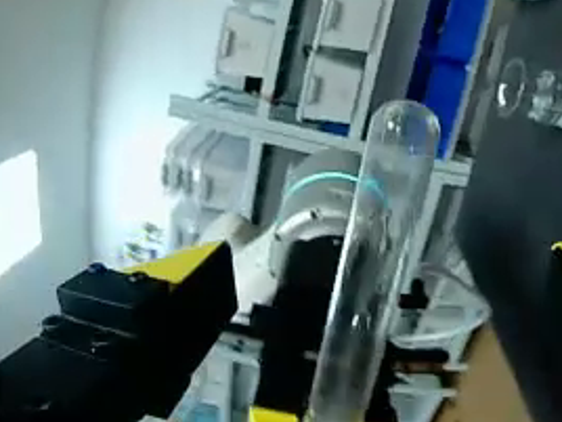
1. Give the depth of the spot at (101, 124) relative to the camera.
275.3 centimeters
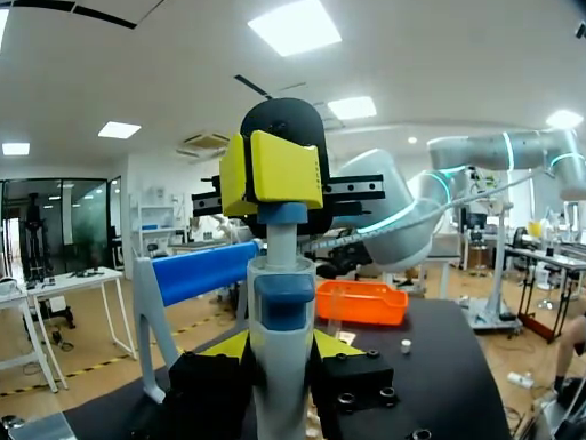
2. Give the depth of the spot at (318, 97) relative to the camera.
292.6 centimeters
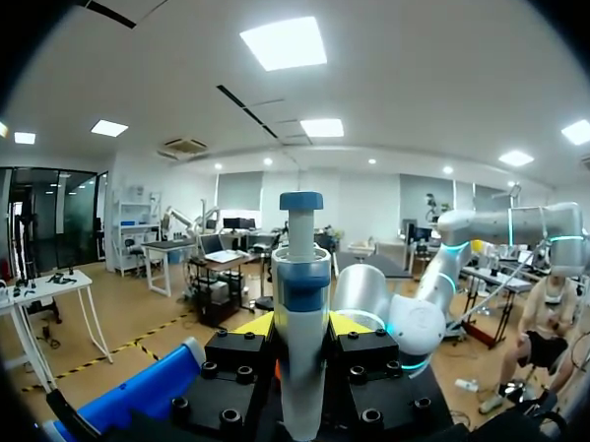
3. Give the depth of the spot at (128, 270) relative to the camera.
337.3 centimeters
